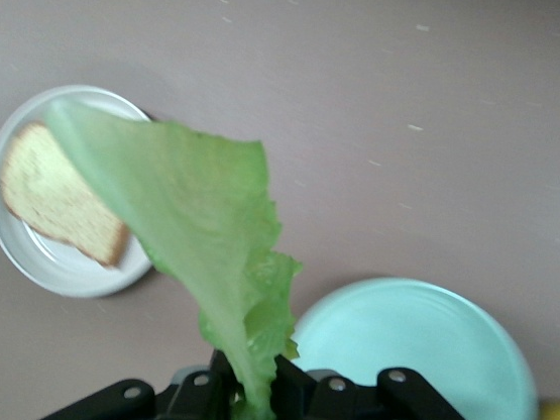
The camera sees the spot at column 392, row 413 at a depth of 3.9 inches.
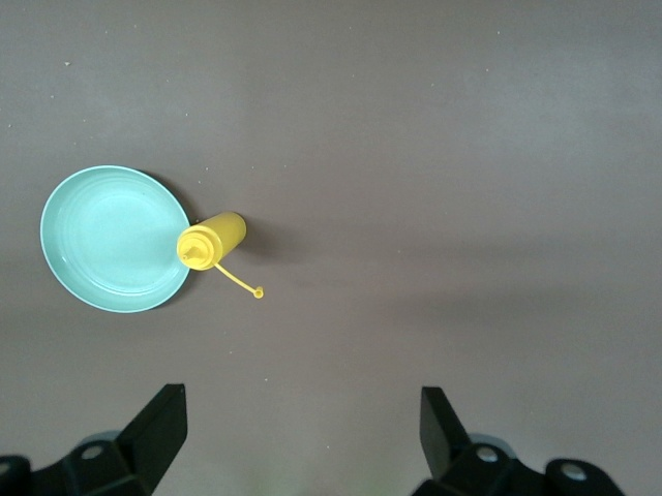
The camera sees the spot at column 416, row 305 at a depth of 22.8 inches.
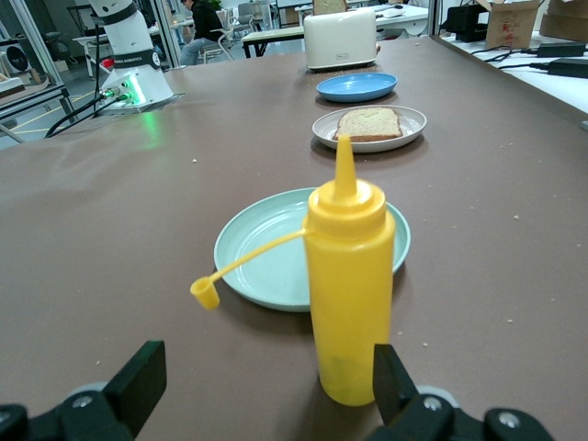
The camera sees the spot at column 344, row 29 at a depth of 43.8 inches.
